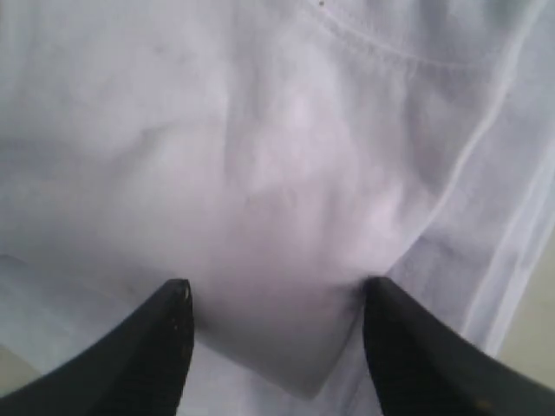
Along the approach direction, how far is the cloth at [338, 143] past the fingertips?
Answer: 1.6 centimeters
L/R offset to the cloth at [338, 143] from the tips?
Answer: right: 1.6 centimeters
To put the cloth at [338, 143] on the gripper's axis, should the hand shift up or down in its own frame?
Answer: up
